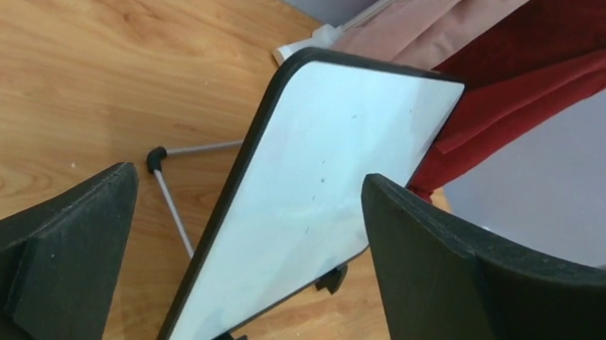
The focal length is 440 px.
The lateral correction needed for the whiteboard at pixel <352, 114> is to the right.
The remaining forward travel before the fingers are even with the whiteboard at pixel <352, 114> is eight centimetres.
